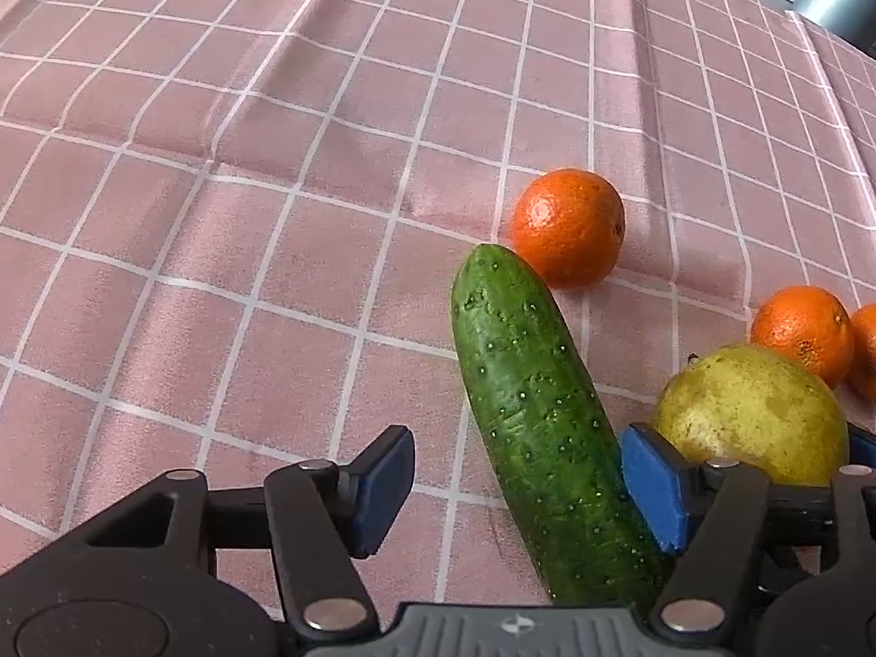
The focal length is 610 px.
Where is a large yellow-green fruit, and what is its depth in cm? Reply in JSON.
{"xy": [746, 405], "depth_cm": 16.0}
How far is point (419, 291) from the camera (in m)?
0.207
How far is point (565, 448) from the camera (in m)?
0.150
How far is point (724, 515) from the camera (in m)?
0.082
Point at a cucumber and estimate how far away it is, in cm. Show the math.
Location: (537, 412)
Endpoints: (490, 458), (602, 411)
Size in the image = sqrt((602 - 490)^2 + (458 - 411)^2) = 121 px
Physical size ≈ 3.2 cm
Distance from the camera = focal length * physical size / size in the image = 610 * 3.2 / 121 = 16.1 cm
